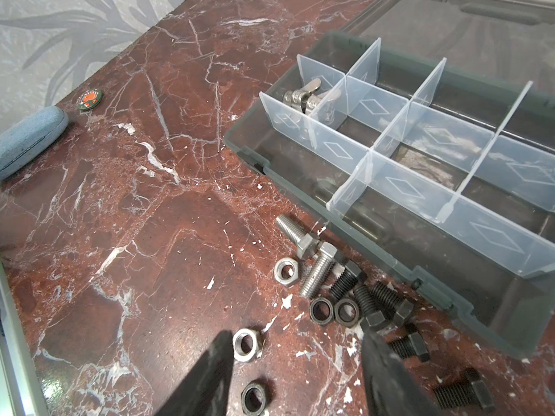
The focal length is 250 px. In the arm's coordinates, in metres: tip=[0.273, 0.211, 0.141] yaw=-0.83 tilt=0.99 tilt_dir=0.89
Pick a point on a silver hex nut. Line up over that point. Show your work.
Silver hex nut: pixel (247, 344)
Spot straight below the gripper: (327, 345)
Offset right in the image ≈ -0.071 m
Offset up in the image ≈ 0.002 m
Image right, in the arm's axes = (cos(yaw), sin(yaw)) = (cos(-0.83), sin(-0.83)) = (0.675, -0.738)
Image up, in the arm's axes = (-sin(yaw), cos(yaw)) = (0.738, 0.675)
Move = offset right × image right + offset up × image up = -0.071 × (0.675, -0.738) + 0.002 × (0.738, 0.675) = (-0.046, 0.054) m
Goal = tip + move = (0.273, 0.211) + (-0.046, 0.054) = (0.227, 0.265) m
Distance to move = √((-0.046)² + 0.054²) = 0.071 m
Lined up to begin with (within 0.02 m)? 0.071 ≥ 0.02, so no
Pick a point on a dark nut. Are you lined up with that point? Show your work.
Dark nut: pixel (253, 397)
Spot straight below the gripper: (327, 345)
Offset right in the image ≈ -0.062 m
Offset up in the image ≈ -0.034 m
Image right, in the arm's axes = (cos(yaw), sin(yaw)) = (cos(-0.83), sin(-0.83)) = (0.675, -0.738)
Image up, in the arm's axes = (-sin(yaw), cos(yaw)) = (0.738, 0.675)
Move = offset right × image right + offset up × image up = -0.062 × (0.675, -0.738) + (-0.034) × (0.738, 0.675) = (-0.067, 0.023) m
Goal = tip + move = (0.273, 0.211) + (-0.067, 0.023) = (0.206, 0.234) m
Distance to move = √((-0.067)² + 0.023²) = 0.071 m
Lined up (within 0.02 m)? 0.071 ≥ 0.02, so no
